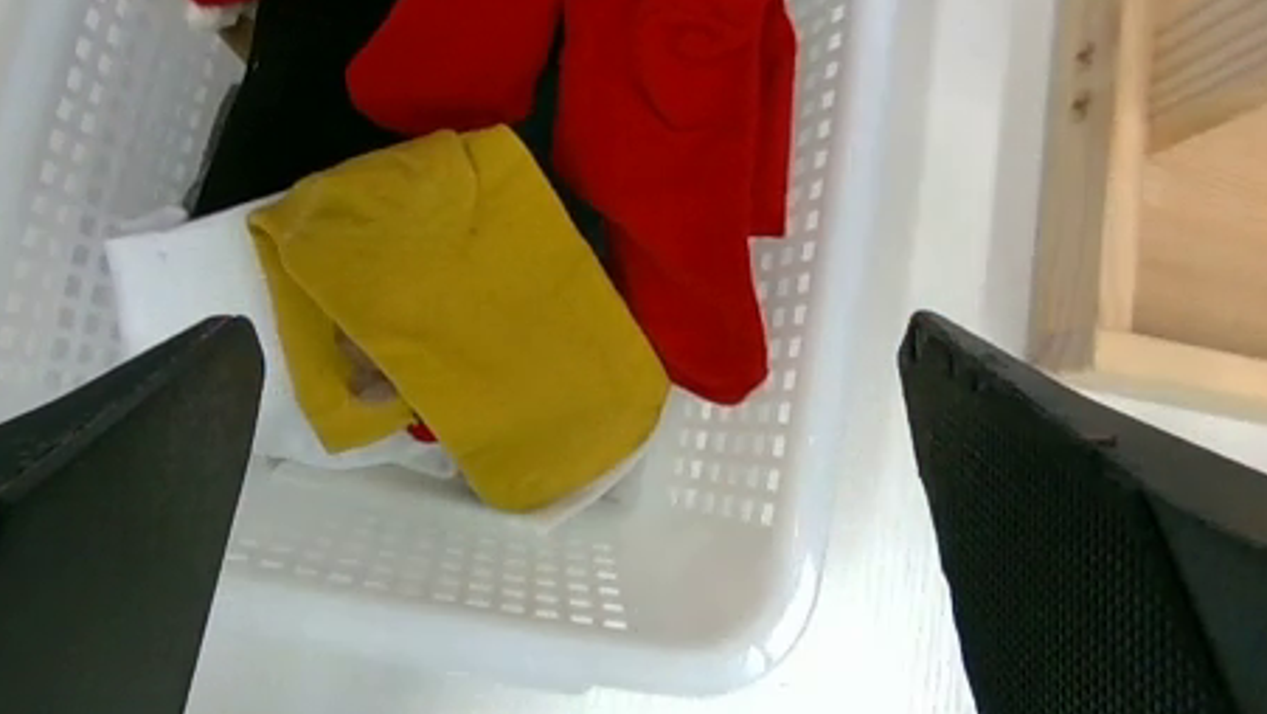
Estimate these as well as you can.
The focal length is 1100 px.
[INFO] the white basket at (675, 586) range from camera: 352 mm
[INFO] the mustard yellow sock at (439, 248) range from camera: 333 mm
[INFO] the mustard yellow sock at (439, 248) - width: 104 mm
